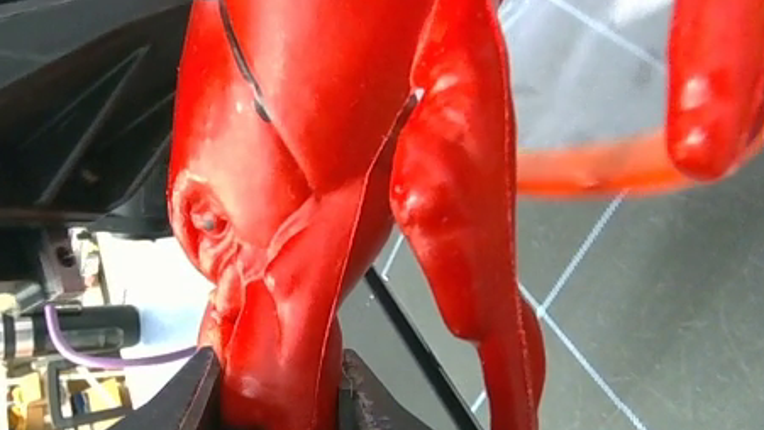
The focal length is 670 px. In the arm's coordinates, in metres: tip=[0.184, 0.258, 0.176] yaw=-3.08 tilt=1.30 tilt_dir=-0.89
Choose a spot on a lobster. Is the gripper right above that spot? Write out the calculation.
Lobster: at (346, 105)
Spot straight below the gripper: (722, 337)
Gap right in the picture ~ 0.053 m (as if seen from straight overhead; perspective puts the point's pixel left of the landing spot)
Gap up in the picture ~ 0.042 m
Picture right, in the arm's axes = (cos(yaw), sin(yaw)) = (cos(-3.08), sin(-3.08)) = (-0.998, -0.062)
Picture up, in the arm's axes = (-sin(yaw), cos(yaw)) = (0.062, -0.998)
Move = gap right * picture right + gap up * picture up = 0.053 * (-0.998, -0.062) + 0.042 * (0.062, -0.998) = (-0.050, -0.045) m
Target = tip + move = (0.184, 0.258) + (-0.050, -0.045) = (0.134, 0.213) m
Length of the move = sqrt((-0.050)**2 + (-0.045)**2) = 0.067 m
Lined up (within 0.02 m)? 0.067 >= 0.02, so no
